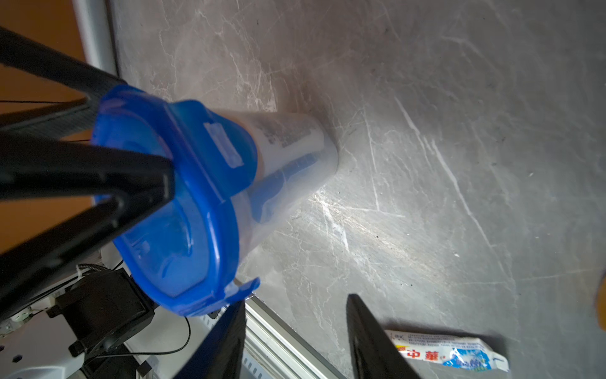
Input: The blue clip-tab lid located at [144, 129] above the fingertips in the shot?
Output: yes
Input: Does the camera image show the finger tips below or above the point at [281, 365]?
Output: above
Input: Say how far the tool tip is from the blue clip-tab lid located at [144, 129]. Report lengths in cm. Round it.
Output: 9 centimetres
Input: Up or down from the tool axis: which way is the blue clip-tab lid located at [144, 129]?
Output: up
